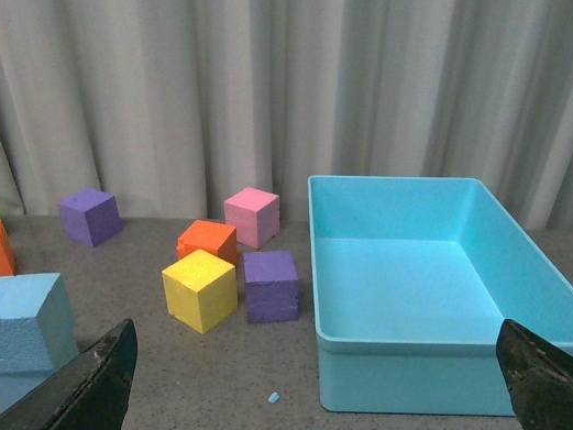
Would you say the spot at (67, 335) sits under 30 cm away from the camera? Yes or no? no
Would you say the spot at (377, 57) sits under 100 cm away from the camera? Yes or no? yes
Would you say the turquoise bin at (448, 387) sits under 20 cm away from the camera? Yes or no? no
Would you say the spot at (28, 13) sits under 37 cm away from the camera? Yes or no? no
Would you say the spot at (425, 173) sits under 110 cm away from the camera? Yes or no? yes
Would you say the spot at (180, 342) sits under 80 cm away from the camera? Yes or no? yes
